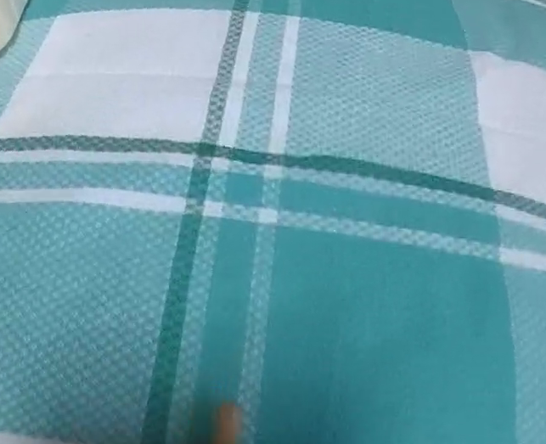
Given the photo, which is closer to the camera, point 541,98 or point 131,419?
point 131,419

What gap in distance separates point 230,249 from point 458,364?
0.07 metres

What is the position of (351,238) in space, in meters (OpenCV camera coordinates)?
(0.023, 0.004, 0.150)

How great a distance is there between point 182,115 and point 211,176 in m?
0.03

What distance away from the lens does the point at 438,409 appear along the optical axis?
0.408 ft

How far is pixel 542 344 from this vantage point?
138 millimetres

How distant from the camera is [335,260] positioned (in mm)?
145

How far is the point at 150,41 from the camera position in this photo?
19.1cm

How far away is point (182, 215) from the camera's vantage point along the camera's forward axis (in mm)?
149

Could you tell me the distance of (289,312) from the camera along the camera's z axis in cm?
13.5

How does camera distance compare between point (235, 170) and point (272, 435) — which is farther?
point (235, 170)

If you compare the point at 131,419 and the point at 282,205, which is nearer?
the point at 131,419

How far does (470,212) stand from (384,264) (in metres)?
0.04

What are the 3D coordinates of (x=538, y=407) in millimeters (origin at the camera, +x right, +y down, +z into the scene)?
(77, 48, 127)

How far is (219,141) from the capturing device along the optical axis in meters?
0.17

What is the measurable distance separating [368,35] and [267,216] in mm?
102

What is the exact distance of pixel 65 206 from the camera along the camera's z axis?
0.15 metres

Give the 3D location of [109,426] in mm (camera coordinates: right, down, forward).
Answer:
(-39, 49, 114)

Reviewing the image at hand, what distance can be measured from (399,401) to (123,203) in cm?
9.5

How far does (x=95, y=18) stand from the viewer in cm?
20.0

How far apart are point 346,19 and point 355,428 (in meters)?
0.16

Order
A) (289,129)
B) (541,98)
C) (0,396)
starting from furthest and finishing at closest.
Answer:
(541,98), (289,129), (0,396)

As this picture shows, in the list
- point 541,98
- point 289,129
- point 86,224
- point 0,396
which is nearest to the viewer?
point 0,396
